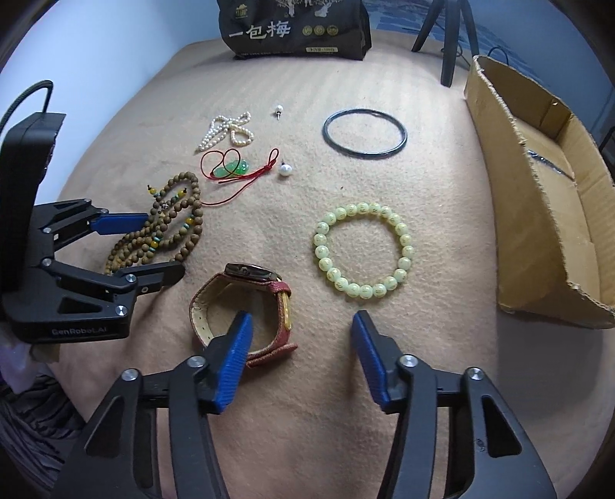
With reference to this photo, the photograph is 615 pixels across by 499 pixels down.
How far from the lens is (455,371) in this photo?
0.10 metres

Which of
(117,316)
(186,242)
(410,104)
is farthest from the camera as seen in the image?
(410,104)

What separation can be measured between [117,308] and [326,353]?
0.375 feet

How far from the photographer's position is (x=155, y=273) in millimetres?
135

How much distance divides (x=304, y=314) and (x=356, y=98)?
20.8 centimetres

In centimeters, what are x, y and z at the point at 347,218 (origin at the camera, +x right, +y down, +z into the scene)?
(2.8, -2.3, 14.5)

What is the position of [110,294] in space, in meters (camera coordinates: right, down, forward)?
(-0.108, 0.022, 0.100)

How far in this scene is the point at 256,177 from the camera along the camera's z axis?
0.17m

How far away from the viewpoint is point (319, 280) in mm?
134

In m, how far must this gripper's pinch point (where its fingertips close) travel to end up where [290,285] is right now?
0.02

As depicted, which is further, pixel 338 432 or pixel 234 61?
pixel 234 61

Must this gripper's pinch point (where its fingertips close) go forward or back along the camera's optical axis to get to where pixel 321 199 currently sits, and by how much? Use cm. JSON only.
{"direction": "forward", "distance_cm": 2.3}

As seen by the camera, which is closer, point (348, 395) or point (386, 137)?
point (348, 395)

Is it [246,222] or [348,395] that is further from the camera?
[246,222]

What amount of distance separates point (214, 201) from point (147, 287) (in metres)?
0.08

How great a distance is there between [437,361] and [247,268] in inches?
4.57

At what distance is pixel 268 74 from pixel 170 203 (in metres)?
0.22

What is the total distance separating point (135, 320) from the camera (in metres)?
0.14

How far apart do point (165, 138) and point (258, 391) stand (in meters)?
0.28

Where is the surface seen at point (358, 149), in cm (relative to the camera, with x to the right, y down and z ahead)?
(4.3, -8.1, 16.6)

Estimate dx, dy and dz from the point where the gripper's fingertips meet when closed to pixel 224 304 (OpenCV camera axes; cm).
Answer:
(-4.9, -0.6, 0.8)

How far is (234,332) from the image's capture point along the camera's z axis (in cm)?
9.6

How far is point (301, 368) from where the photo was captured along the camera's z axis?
118 millimetres

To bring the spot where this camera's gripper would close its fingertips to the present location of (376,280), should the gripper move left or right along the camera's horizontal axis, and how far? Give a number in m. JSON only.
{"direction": "right", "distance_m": 0.040}

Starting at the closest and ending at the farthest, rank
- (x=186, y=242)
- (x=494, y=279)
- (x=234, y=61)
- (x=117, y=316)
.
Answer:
1. (x=117, y=316)
2. (x=494, y=279)
3. (x=186, y=242)
4. (x=234, y=61)

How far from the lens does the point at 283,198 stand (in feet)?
0.52

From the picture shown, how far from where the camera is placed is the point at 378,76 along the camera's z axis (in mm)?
210
